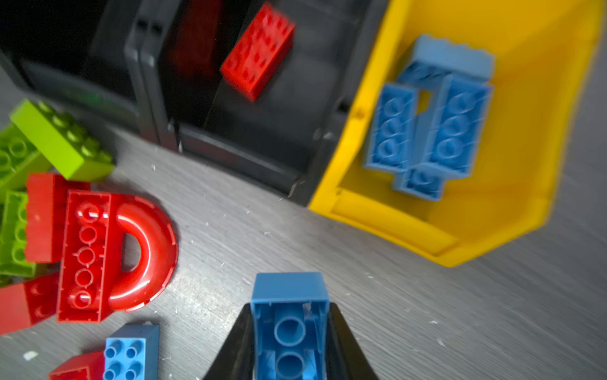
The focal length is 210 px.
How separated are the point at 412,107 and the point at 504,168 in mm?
71

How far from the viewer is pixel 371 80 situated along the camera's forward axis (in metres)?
0.121

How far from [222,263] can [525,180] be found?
221mm

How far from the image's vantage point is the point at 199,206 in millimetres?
189

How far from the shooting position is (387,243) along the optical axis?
201mm

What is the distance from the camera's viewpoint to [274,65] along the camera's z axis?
18.8 centimetres

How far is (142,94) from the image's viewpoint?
0.127 metres

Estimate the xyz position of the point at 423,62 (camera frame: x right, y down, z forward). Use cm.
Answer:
(9.2, -9.2, 17.1)

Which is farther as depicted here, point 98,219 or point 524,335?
point 524,335

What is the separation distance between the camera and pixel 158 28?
0.114 meters

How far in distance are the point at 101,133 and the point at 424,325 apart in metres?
0.338

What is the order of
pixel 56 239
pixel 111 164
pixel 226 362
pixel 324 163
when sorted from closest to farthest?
pixel 226 362 → pixel 324 163 → pixel 56 239 → pixel 111 164

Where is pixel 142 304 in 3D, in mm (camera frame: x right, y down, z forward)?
(-139, 92, 175)

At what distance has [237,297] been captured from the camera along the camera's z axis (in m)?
0.189

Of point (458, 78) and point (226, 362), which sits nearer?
point (226, 362)

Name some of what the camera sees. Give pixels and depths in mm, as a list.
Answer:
- bright yellow plastic bin (526, 131): 141 mm
- light blue studded plastic brick (289, 296): 86 mm

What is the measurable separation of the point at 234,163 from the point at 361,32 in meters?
0.111

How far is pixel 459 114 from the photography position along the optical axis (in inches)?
6.19
